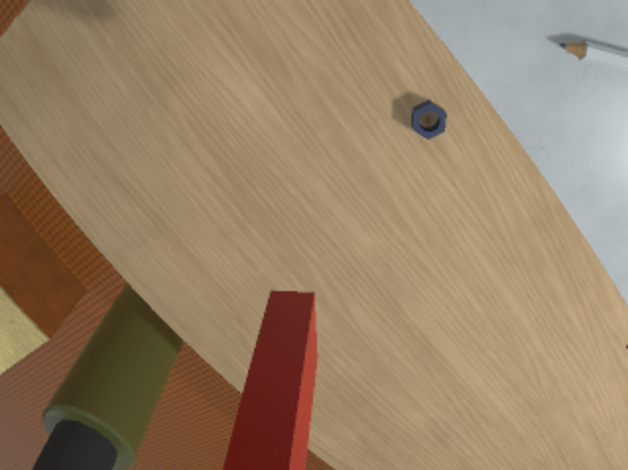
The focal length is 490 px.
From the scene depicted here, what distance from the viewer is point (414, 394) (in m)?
0.33

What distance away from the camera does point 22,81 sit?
0.24m

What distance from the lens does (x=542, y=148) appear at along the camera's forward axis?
0.23 metres

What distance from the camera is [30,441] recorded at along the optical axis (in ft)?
5.73

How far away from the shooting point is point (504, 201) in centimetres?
25.1

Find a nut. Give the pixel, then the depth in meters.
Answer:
[436, 126], 0.230 meters

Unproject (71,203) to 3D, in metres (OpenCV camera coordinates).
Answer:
(-0.150, -0.016, 0.279)

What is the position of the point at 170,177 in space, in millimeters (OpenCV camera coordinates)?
(-80, -30, 263)

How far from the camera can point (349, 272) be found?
0.28 meters

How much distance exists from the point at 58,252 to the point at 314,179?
119.0cm

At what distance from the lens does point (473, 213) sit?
0.840 ft

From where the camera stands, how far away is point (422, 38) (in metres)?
0.21
